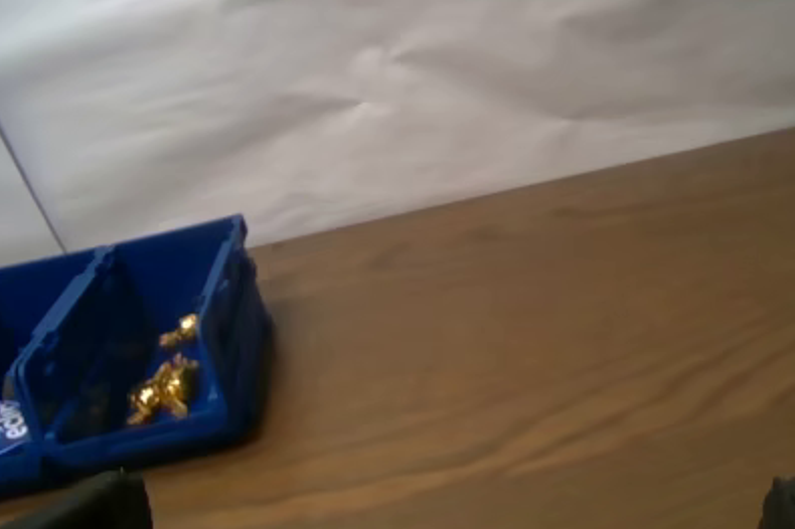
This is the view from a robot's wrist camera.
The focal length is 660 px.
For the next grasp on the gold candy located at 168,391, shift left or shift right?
left

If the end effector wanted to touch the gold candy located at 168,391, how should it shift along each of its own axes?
0.189m left, 0.184m down and 0.252m forward

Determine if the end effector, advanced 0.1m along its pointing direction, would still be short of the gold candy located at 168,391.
yes

